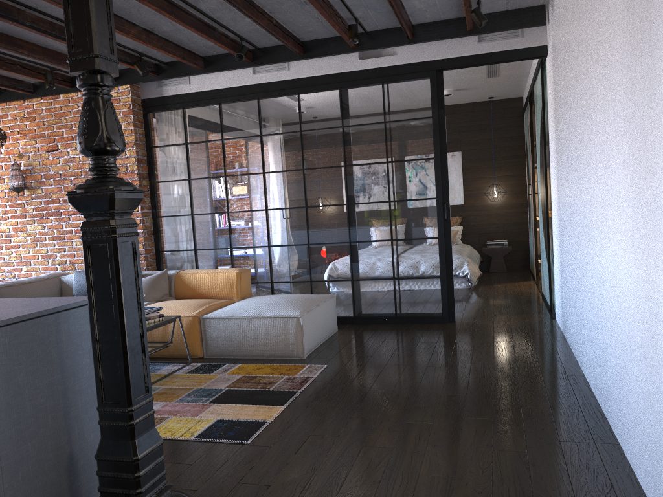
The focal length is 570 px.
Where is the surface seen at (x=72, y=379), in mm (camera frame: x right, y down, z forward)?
(-1019, 502, 2262)

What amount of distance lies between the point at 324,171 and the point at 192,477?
3.64 meters

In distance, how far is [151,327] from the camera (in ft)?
13.3

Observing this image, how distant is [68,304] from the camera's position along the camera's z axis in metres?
2.26

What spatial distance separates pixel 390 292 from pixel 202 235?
208 cm

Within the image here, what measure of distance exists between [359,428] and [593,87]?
2104mm

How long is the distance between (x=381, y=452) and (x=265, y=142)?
12.6ft

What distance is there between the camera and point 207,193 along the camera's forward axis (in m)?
6.03

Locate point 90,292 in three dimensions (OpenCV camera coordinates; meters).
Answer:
(-0.87, 0.14, 2.08)

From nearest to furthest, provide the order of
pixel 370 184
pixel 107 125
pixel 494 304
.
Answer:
pixel 107 125 → pixel 370 184 → pixel 494 304

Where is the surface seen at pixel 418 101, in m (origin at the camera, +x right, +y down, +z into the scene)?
(0.81, -1.41, 5.36)

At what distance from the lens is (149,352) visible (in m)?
4.11

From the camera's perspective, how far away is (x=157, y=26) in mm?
4681

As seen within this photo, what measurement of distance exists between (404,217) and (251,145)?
173cm

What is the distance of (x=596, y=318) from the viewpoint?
308 centimetres

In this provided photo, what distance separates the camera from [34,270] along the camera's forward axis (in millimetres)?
6479

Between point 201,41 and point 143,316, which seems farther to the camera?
point 201,41

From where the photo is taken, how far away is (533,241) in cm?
785

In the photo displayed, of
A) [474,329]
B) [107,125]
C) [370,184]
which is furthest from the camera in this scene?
[370,184]

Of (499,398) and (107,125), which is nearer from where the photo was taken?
(107,125)

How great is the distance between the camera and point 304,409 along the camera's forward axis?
3.33 metres

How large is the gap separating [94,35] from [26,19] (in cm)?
273

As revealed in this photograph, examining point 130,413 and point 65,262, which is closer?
point 130,413
